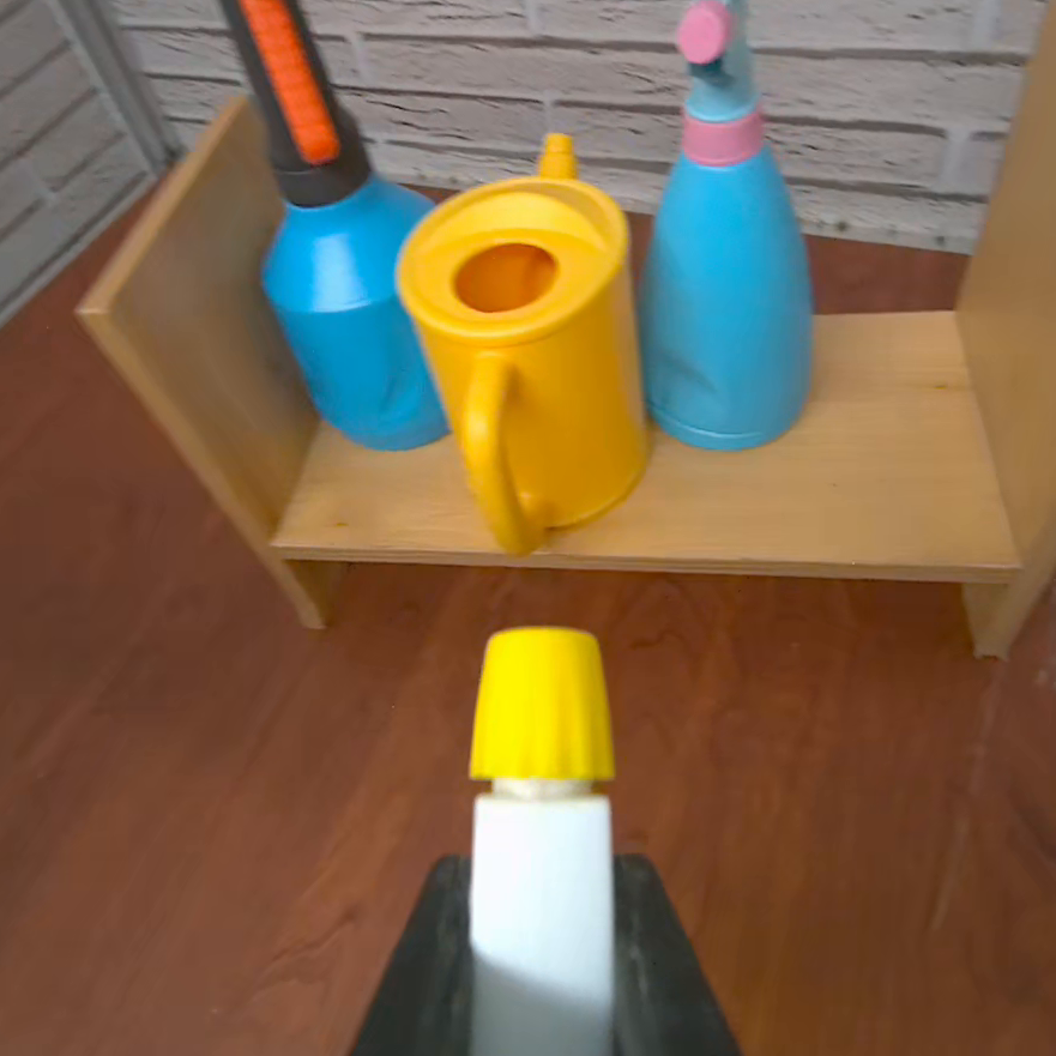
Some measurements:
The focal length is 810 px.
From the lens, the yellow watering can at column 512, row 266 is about 34.6 cm away.
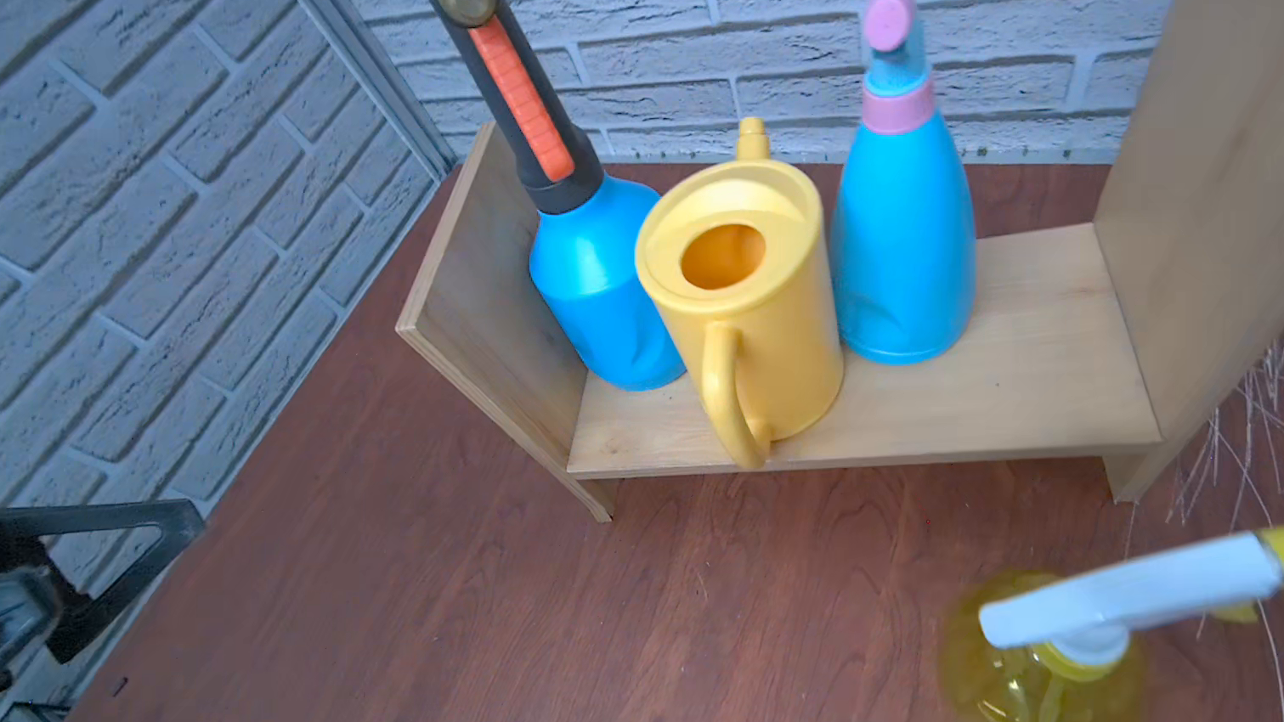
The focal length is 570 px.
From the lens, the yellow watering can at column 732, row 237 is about 28.8 cm away.
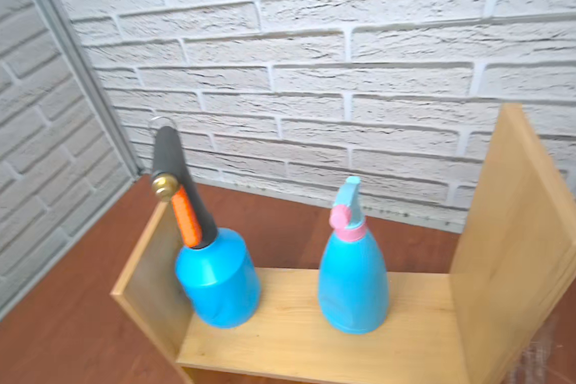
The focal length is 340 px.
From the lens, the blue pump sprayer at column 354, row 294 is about 38.5 cm away.
